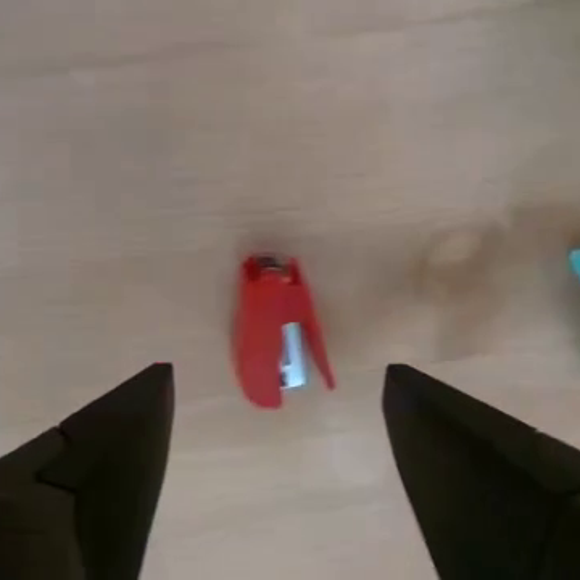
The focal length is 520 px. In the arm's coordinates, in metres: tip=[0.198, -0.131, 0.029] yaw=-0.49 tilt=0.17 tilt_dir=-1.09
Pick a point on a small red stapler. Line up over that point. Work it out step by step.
Small red stapler: at (276, 321)
Spot straight below the gripper: (248, 311)
Offset right in the picture ~ 0.008 m
Offset up in the picture ~ -0.002 m
Picture right, in the arm's axes = (cos(yaw), sin(yaw)) = (cos(-0.49), sin(-0.49)) = (0.882, -0.471)
Picture up, in the arm's axes = (-sin(yaw), cos(yaw)) = (0.471, 0.882)
Move = offset right * picture right + offset up * picture up = 0.008 * (0.882, -0.471) + (-0.002) * (0.471, 0.882) = (0.006, -0.006) m
Goal = tip + move = (0.198, -0.131) + (0.006, -0.006) = (0.204, -0.137) m
Length of the move = sqrt(0.006**2 + (-0.006)**2) = 0.008 m
Lined up before moving (within 0.02 m)? 0.008 < 0.02, so yes
